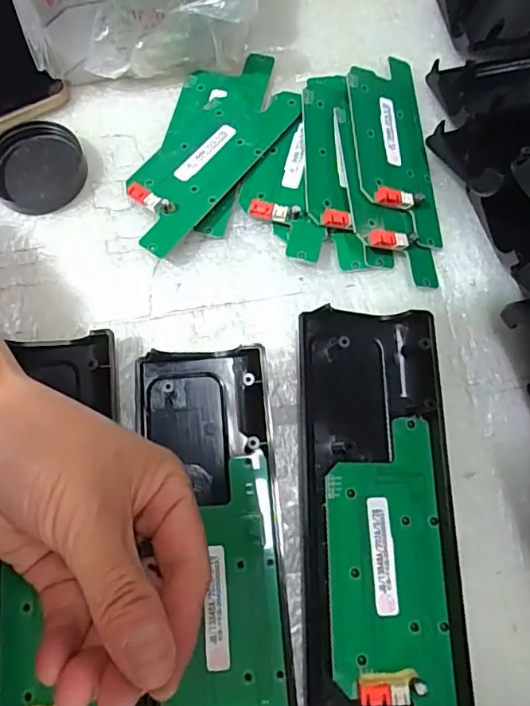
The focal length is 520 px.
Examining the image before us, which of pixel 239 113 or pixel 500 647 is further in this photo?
pixel 239 113

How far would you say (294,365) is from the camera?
0.939ft

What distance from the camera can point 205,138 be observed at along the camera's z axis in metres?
0.305

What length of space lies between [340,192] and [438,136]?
7.0 centimetres

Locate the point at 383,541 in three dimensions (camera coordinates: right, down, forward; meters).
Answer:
(0.054, 0.087, 0.257)

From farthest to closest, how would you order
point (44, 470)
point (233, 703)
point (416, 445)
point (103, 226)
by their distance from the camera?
point (103, 226)
point (416, 445)
point (233, 703)
point (44, 470)

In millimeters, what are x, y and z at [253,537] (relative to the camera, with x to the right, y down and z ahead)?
(-6, 86, 253)

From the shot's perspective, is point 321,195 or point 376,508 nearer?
point 376,508

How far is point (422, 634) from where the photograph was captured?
9.88 inches

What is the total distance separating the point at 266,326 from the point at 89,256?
112 mm

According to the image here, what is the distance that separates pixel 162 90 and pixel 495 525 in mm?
321

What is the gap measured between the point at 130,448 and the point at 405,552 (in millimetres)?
143

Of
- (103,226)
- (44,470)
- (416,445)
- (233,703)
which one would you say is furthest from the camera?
(103,226)

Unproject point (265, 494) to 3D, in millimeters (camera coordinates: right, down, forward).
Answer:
(-1, 67, 258)

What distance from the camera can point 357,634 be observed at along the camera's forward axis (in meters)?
0.247

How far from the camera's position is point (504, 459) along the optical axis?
28.3 centimetres

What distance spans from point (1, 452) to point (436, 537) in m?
0.199

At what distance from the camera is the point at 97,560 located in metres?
0.166

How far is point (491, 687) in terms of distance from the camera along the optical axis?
0.257 metres

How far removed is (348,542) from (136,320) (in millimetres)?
157

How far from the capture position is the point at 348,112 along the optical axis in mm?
304

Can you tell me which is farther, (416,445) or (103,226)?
(103,226)

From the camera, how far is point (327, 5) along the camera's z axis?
0.355 meters
